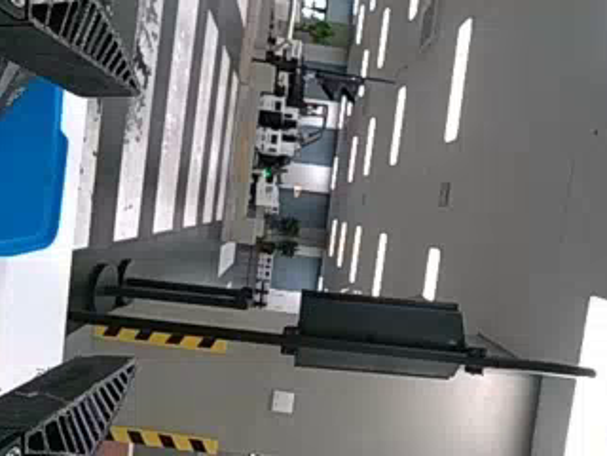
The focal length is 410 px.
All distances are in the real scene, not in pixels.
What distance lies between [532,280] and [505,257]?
0.364 metres

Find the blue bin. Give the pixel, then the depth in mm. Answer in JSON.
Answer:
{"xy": [19, 179], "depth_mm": 404}

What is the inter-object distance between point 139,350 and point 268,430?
0.886 metres

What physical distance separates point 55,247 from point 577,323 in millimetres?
2567

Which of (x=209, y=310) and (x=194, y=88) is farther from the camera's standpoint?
(x=194, y=88)

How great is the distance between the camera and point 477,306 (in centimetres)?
341.0

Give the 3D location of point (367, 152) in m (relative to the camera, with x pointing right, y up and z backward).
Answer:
(1.396, 1.651, -9.059)

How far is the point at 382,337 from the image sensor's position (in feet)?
5.703

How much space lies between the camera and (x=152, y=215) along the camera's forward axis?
320.6 centimetres

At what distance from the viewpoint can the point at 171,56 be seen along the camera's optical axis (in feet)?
10.573

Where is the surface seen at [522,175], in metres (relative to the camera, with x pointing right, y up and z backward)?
(1.575, 0.376, -2.968)

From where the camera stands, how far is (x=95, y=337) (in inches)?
91.83

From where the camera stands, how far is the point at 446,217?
4.247 metres

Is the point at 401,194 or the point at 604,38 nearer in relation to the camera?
the point at 604,38

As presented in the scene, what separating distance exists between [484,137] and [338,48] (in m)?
9.528

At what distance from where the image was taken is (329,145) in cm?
1216.3

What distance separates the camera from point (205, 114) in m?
4.623

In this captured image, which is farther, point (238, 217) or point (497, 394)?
point (238, 217)
